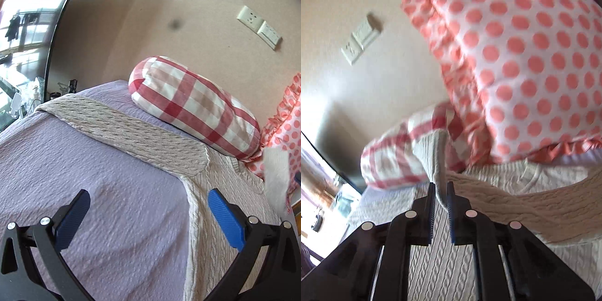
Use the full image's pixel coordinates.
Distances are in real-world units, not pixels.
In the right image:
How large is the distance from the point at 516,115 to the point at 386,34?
1.215 feet

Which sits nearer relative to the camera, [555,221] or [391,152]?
[555,221]

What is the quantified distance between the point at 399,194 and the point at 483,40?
1.422 ft

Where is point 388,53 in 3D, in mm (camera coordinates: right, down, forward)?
(-167, -265, 293)

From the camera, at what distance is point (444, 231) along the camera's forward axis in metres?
0.250

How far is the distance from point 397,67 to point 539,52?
34.3 cm

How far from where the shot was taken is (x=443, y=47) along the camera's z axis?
0.219 metres

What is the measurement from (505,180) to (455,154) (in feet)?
0.383

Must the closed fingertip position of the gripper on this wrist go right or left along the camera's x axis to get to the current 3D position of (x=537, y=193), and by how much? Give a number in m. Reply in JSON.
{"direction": "right", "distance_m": 0.148}

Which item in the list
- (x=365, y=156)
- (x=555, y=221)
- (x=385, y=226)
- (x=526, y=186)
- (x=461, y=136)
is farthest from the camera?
(x=365, y=156)

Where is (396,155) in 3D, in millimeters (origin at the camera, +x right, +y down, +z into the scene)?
(-140, 13, 348)

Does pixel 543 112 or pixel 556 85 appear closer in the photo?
pixel 556 85

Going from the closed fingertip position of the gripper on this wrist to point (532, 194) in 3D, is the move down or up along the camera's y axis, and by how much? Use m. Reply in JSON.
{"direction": "down", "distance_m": 0.035}

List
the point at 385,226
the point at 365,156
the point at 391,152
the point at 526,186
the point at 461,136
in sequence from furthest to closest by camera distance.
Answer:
the point at 365,156 > the point at 391,152 > the point at 461,136 > the point at 526,186 > the point at 385,226

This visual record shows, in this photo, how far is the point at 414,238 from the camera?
62 mm

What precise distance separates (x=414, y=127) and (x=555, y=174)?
1.080 ft

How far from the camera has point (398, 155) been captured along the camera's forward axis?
0.344 m

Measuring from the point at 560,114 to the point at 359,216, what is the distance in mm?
646

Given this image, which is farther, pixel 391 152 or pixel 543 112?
pixel 391 152

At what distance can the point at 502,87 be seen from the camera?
200 mm

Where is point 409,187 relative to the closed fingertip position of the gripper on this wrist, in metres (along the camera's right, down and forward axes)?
(-0.113, 0.071, 0.266)

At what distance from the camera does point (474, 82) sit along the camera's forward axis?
0.828ft

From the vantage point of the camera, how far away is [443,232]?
24.9cm

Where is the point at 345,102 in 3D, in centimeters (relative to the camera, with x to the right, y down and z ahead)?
(-44.3, -20.4, 45.6)

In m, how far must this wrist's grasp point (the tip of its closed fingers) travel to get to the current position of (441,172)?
0.022

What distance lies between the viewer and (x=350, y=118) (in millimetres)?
516

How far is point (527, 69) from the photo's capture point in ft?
0.545
